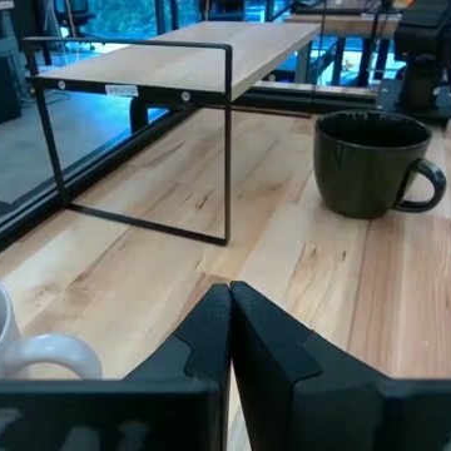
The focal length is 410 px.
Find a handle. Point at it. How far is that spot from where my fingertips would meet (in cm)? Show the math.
Where the fingertips would meet: pixel (227, 300), depth: about 11.0 cm
Handle: pixel (420, 167), depth: about 38.3 cm
Forward = object depth - fingertip depth = 38.3 - 11.0 = 27.3 cm
Right of the fingertips: about 20.9 cm
Down from the fingertips: about -7.9 cm
Distance = sqrt(forward^2 + right^2 + down^2) = sqrt(27.3^2 + 20.9^2 + (-7.9)^2) = 35.3 cm
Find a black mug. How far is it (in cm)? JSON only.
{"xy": [378, 138], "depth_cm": 44.8}
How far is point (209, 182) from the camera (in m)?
0.513
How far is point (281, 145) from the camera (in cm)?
60.1
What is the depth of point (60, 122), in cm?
337.8
